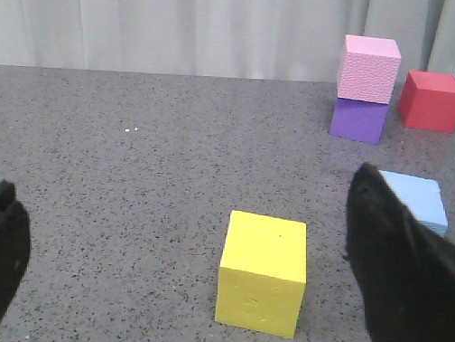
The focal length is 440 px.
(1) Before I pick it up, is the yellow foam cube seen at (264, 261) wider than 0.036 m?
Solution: yes
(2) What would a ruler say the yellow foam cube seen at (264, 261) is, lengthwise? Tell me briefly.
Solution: About 0.083 m, I think.
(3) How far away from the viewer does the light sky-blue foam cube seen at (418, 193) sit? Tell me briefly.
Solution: It's roughly 0.393 m from the lens.
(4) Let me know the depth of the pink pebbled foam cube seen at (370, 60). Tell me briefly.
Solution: About 0.514 m.
